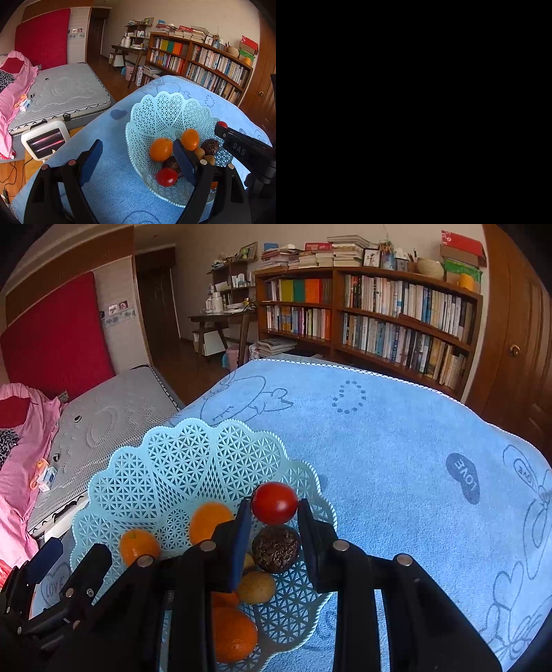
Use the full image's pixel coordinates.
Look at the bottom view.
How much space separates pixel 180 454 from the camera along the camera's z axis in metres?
0.200

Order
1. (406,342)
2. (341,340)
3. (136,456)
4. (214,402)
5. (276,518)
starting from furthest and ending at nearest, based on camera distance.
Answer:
1. (341,340)
2. (406,342)
3. (214,402)
4. (136,456)
5. (276,518)

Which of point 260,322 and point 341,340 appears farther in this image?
point 260,322

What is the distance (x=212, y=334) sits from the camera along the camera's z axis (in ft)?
8.185

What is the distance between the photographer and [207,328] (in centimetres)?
242.1

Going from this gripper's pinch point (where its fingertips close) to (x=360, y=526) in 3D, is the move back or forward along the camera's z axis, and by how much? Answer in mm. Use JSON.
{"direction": "forward", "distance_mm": 45}

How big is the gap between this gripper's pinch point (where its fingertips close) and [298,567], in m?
0.051

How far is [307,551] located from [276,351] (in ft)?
5.746

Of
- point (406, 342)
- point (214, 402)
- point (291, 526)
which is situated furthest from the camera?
point (406, 342)

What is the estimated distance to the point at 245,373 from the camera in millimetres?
373

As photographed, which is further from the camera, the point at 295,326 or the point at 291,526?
the point at 295,326

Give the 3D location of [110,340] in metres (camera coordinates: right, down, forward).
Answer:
(-2.427, -1.642, 2.122)

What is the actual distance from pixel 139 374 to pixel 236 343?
136.7 cm

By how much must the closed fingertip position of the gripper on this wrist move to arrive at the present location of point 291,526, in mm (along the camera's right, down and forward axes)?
(12, 22, 28)

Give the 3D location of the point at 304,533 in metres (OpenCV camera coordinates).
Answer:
(0.015, 0.039, 0.095)

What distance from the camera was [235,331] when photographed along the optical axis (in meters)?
2.428

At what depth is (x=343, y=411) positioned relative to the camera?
28.8 centimetres

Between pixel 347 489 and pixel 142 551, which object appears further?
pixel 347 489

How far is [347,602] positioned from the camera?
0.049 metres

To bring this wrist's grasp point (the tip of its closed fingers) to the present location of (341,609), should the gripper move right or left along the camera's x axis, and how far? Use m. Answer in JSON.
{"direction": "right", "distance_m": 0.019}

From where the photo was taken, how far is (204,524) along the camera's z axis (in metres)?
0.149

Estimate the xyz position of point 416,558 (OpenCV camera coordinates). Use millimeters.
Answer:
(128, 97, 143)

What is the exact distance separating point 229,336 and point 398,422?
2880mm

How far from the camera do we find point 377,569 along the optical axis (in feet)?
0.219

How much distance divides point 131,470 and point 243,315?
178.9cm

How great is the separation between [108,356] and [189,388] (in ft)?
5.246

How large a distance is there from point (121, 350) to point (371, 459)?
353.2cm
